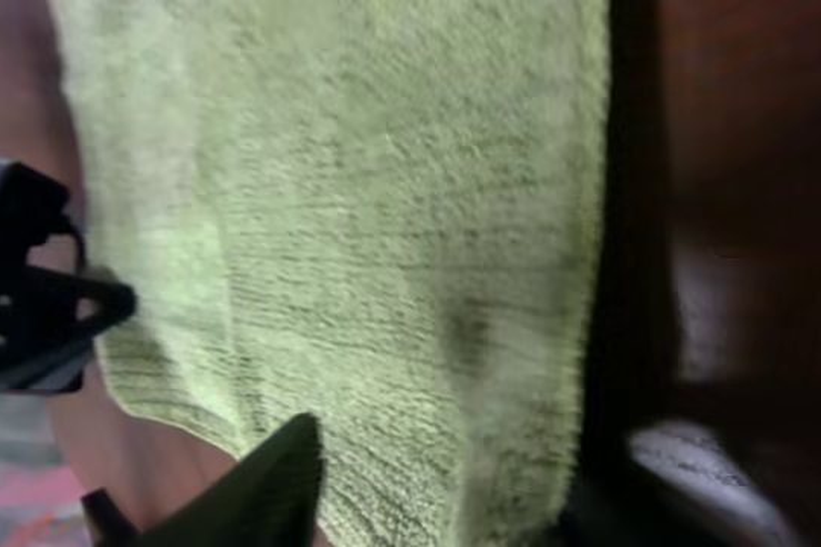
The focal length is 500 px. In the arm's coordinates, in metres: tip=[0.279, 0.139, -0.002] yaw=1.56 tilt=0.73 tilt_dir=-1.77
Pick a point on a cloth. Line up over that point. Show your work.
Cloth: pixel (344, 198)
Spot straight below the gripper: (450, 437)
Gap right in the image ≈ -0.035 m
Gap up in the image ≈ 0.045 m
Image right, in the arm's axes = (cos(yaw), sin(yaw)) = (cos(1.56), sin(1.56)) = (0.011, 1.000)
Image up, in the arm's axes = (-sin(yaw), cos(yaw)) = (-1.000, 0.011)
Move = gap right · image right + gap up · image up = -0.035 · (0.011, 1.000) + 0.045 · (-1.000, 0.011) = (-0.045, -0.035) m
Goal = tip + move = (0.279, 0.139) + (-0.045, -0.035) = (0.234, 0.104) m
Distance to move = √((-0.045)² + (-0.035)²) = 0.057 m
Lined up to begin with (within 0.02 m)? 0.057 ≥ 0.02, so no
